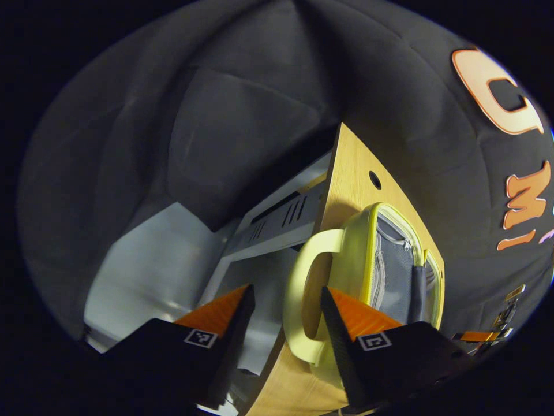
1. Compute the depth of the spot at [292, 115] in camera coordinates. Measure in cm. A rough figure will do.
Close to 45 cm.
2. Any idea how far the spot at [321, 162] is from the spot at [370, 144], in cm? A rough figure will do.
approx 20 cm
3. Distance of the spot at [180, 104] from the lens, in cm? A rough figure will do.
That's 35 cm.
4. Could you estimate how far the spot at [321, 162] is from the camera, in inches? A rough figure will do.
17 in from the camera.
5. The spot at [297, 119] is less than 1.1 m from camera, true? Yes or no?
Yes.
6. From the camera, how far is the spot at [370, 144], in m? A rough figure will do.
Somewhere near 0.48 m.
